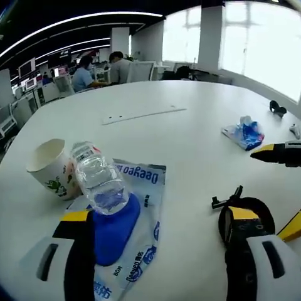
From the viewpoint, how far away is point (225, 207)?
15.6 cm

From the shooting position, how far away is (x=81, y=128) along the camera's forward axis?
35.9 centimetres

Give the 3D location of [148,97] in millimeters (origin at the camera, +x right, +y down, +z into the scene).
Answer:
(-8, -238, 565)

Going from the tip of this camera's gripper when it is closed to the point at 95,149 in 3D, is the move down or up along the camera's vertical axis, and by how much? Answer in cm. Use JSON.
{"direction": "up", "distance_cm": 5.6}

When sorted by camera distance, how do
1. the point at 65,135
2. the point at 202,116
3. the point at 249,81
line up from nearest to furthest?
the point at 65,135 < the point at 202,116 < the point at 249,81

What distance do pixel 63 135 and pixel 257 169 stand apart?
0.52 meters

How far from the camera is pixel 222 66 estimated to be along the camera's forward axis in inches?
80.15

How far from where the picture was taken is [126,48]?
164.76 inches

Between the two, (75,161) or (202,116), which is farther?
(202,116)

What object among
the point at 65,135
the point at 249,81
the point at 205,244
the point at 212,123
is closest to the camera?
the point at 205,244

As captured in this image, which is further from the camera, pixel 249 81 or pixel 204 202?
pixel 249 81

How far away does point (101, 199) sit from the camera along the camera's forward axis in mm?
145

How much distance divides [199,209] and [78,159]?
189 mm

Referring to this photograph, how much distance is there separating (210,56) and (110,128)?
2973mm

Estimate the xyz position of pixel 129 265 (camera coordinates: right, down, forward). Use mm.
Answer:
(-26, 129, 108)

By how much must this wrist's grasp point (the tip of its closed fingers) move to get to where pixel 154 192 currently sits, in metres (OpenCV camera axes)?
(0.002, 0.006, 0.060)

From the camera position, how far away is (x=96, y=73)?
7.692ft

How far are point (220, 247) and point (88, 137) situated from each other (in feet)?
1.18

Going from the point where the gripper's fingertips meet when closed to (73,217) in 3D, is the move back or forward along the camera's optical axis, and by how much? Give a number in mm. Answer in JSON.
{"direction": "back", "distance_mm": 40}

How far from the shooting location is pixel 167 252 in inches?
4.94

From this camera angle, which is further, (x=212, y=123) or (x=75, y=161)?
(x=212, y=123)

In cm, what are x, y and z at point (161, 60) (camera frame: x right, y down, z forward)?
(31.7, -306.1, 375.8)

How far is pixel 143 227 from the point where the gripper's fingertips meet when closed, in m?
0.05

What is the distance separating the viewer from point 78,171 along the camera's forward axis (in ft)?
0.52

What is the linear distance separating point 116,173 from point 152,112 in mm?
315

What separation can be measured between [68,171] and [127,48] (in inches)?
230.62

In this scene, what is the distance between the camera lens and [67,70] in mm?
2195
